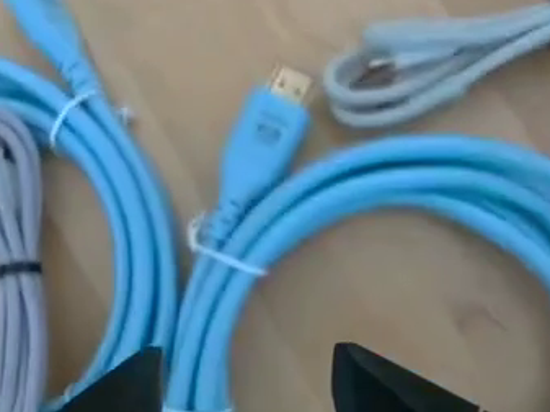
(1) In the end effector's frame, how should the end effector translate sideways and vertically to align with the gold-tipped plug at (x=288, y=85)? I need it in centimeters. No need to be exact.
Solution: Move 2 cm to the right and 5 cm up.
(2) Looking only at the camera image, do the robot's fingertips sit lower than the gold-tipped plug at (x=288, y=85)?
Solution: Yes.
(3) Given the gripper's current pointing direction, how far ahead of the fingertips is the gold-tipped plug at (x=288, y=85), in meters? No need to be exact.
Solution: 0.08 m in the pointing direction.
